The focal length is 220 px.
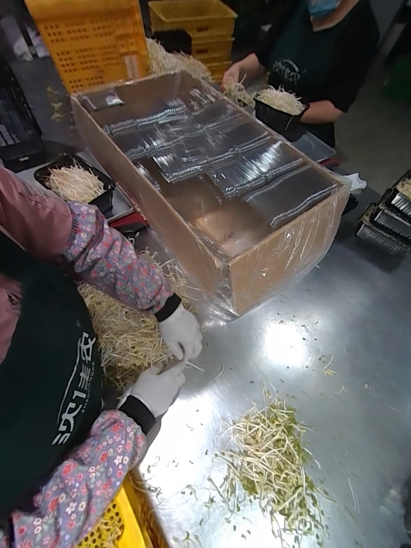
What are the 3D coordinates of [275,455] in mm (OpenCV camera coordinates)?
(134, 350, 431)

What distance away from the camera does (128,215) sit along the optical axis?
611mm

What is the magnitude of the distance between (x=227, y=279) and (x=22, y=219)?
0.33m

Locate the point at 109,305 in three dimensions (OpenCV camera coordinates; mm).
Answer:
(-227, 75, 531)

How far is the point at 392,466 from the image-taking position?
454 mm

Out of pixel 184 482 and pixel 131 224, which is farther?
pixel 131 224

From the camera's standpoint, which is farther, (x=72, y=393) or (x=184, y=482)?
(x=184, y=482)

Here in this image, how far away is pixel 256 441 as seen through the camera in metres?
0.45

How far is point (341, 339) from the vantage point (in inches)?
22.68

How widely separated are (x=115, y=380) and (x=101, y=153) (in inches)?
24.10

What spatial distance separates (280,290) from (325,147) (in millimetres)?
565

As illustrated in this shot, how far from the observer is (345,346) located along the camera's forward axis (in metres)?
0.57

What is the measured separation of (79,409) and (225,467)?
308mm

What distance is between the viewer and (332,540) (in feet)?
1.30

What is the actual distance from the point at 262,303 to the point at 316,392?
0.772 ft

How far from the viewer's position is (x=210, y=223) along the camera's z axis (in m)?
0.72

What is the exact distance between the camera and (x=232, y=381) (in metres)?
0.51

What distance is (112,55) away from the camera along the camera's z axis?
0.73 meters

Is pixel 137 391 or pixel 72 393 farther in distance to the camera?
pixel 137 391

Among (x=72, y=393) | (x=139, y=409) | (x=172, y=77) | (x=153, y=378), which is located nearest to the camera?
(x=72, y=393)

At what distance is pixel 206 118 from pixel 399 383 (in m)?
0.88

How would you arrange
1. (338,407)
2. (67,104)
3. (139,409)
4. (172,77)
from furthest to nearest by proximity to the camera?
(67,104), (172,77), (338,407), (139,409)

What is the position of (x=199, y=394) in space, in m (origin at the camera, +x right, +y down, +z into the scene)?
(-0.013, 0.266, 0.494)
